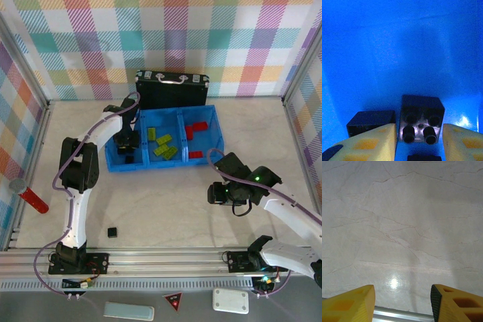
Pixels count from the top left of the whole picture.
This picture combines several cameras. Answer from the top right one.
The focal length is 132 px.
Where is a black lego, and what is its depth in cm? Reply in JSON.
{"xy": [421, 117], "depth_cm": 9.6}
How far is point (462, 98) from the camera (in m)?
0.11
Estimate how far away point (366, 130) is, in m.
0.09
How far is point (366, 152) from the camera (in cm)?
5.8
